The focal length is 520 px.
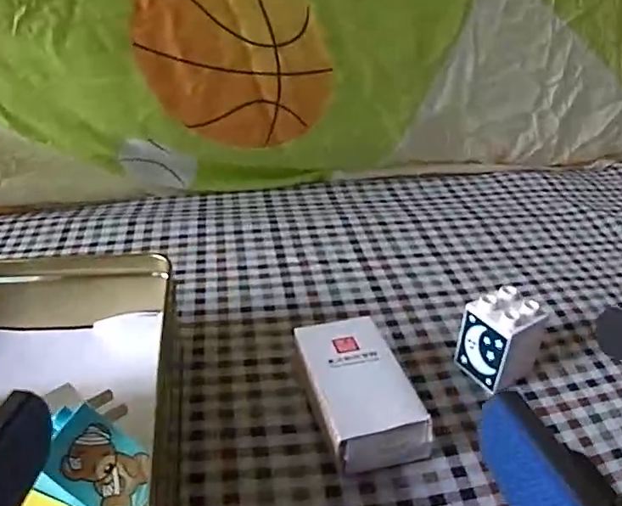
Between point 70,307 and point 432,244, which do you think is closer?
point 70,307

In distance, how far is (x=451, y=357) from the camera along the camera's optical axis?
269mm

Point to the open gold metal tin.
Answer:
(165, 398)

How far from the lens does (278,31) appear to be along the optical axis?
14.52 inches

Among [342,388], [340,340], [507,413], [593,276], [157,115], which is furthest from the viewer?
[157,115]

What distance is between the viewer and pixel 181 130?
1.272ft

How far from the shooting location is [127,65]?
0.349 meters

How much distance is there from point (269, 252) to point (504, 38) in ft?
0.955

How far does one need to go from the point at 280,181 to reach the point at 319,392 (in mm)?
269

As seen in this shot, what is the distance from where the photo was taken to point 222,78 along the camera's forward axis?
37.4 centimetres

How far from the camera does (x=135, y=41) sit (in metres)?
0.342

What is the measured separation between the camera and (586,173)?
0.505m

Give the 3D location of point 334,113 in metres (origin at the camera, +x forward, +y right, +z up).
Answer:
(0.413, 0.020, 0.114)

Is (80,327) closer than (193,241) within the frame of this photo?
Yes

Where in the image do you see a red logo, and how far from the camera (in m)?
[346, 345], 0.237 m

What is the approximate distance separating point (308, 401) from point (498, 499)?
97 mm

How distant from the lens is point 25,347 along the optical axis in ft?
0.822

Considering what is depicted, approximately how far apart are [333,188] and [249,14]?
0.574 ft

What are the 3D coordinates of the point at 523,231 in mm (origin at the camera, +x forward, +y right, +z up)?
(398, 174, 17)

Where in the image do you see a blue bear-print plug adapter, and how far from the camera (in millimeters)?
(101, 462), 151 millimeters
